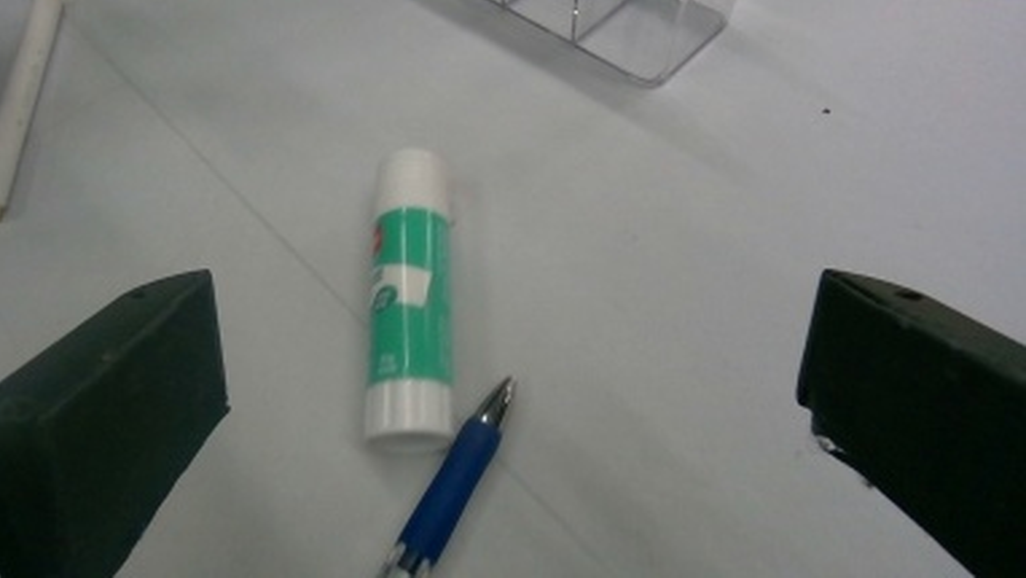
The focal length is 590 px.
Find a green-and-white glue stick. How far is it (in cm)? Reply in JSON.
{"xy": [412, 337], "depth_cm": 16.4}
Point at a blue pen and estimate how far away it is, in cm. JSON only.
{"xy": [431, 525], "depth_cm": 15.1}
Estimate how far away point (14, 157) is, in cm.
24.3
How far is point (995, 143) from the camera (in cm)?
21.1
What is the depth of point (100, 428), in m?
0.062
